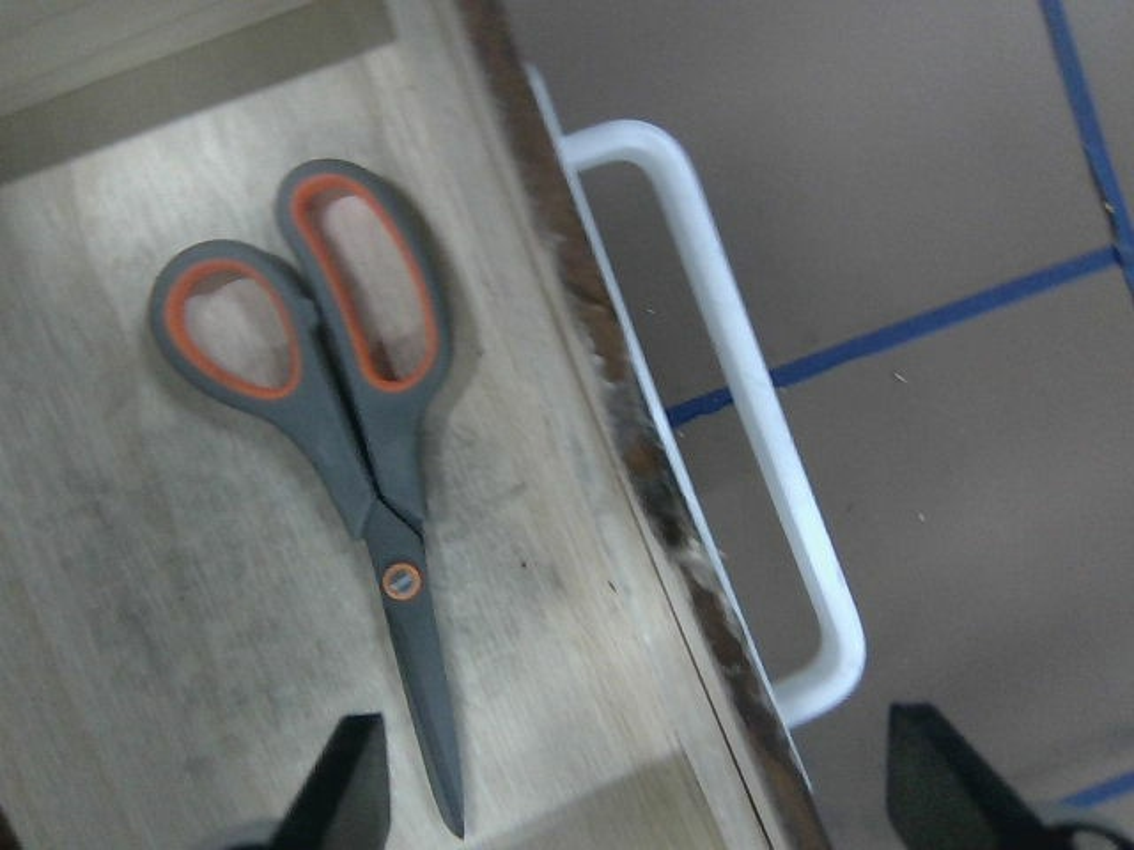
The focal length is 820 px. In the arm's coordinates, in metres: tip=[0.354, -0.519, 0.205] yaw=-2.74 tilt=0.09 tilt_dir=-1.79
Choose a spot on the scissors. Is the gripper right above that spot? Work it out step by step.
Scissors: at (341, 402)
Spot straight below the gripper: (597, 610)
Error right in the picture ~ -0.072 m
Error up in the picture ~ 0.064 m
Picture right, in the arm's axes = (cos(yaw), sin(yaw)) = (cos(-2.74), sin(-2.74)) = (-0.920, -0.391)
Picture up, in the arm's axes = (-sin(yaw), cos(yaw)) = (0.391, -0.920)
Move = error right * picture right + error up * picture up = -0.072 * (-0.920, -0.391) + 0.064 * (0.391, -0.920) = (0.091, -0.031) m
New position = tip + move = (0.354, -0.519) + (0.091, -0.031) = (0.445, -0.550) m
Distance to move = sqrt(0.091**2 + (-0.031)**2) = 0.096 m
Lined up (within 0.02 m)? 0.096 >= 0.02, so no
